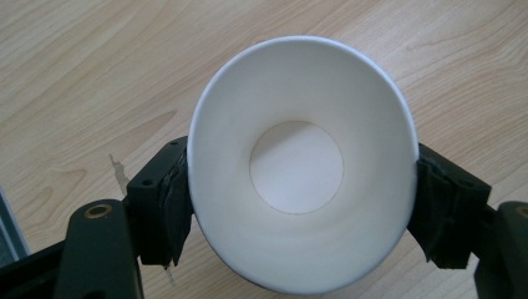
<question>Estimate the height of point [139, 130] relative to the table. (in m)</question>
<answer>Its height is 0.000m.</answer>
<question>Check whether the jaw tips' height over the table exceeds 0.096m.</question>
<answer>No</answer>
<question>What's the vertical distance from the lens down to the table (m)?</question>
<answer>The camera is at 0.171m.</answer>
